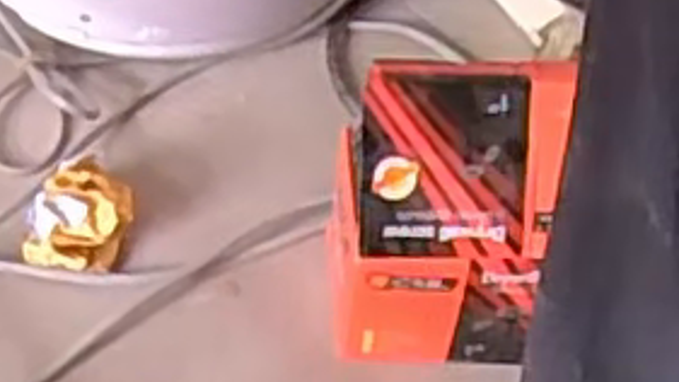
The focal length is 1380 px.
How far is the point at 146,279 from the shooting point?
2.228ft

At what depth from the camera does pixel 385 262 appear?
606mm

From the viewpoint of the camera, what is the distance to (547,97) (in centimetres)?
59.6

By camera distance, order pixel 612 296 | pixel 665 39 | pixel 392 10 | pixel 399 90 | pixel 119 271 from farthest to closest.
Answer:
1. pixel 392 10
2. pixel 119 271
3. pixel 399 90
4. pixel 612 296
5. pixel 665 39

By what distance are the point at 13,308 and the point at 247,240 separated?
0.399ft

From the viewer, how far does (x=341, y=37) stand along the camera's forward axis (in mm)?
807

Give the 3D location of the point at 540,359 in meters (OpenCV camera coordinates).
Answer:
(0.055, 0.046, 0.389)

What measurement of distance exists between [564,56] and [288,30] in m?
0.212

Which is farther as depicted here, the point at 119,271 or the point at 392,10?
the point at 392,10

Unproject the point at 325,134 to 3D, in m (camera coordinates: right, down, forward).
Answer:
(-0.008, -0.031, 0.762)

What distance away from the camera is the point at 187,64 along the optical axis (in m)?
0.768

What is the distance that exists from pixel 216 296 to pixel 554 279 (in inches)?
12.95

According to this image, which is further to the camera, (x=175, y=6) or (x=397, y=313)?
(x=175, y=6)

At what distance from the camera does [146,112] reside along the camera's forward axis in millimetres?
755

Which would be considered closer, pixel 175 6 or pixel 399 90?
pixel 399 90

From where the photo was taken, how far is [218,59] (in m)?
0.769

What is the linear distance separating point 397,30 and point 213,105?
12.8 cm

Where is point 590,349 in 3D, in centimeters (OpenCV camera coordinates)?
(6.7, 4.3, 38.4)

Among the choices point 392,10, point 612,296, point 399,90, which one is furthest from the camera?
point 392,10

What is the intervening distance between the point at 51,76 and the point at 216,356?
0.633 ft

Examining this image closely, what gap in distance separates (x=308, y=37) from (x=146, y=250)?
176mm

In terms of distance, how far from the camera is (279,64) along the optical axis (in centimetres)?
78.5

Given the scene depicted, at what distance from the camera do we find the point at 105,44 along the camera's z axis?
0.747m
